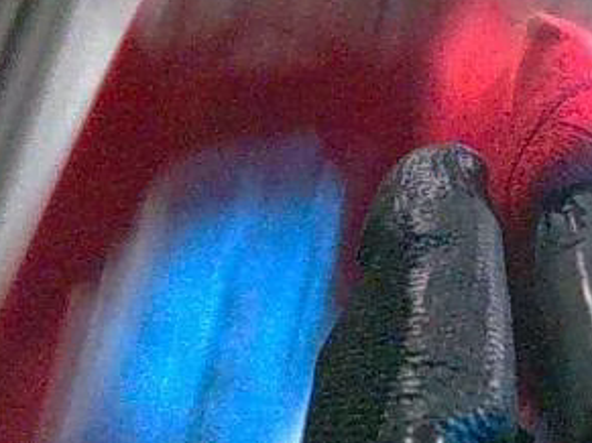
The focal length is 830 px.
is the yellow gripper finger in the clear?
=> The gripper finger is black, not yellow.
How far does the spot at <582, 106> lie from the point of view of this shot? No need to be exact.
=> Maybe 8 centimeters.
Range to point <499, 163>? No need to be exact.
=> I'd estimate 8 centimeters.
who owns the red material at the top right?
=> Can't tell from the photo.
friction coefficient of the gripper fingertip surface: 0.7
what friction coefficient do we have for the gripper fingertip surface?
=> The fingertip surface's friction coefficient is 0.7.
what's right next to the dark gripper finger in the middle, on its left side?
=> A blurry bright blue thing is just left of the finger.
